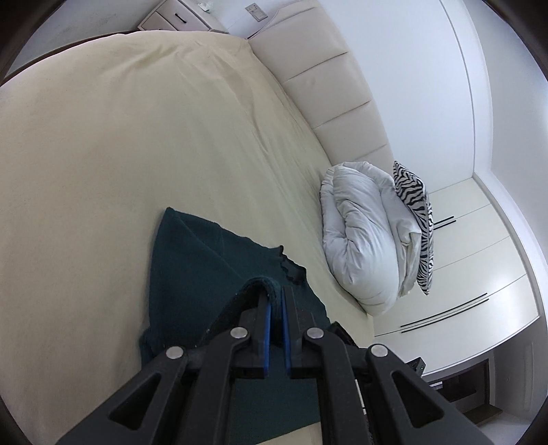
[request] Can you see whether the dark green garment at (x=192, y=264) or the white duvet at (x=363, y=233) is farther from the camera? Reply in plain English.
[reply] Looking at the dark green garment at (x=192, y=264) and the white duvet at (x=363, y=233), the one further back is the white duvet.
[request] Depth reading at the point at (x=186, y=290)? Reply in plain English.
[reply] In this image, the depth of the point at (x=186, y=290) is roughly 18.4cm.
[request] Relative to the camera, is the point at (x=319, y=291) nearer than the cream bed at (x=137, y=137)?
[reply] No.
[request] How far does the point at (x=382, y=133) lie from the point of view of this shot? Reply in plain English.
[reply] Along the camera's viewing axis, the point at (x=382, y=133) is 142.4cm out.
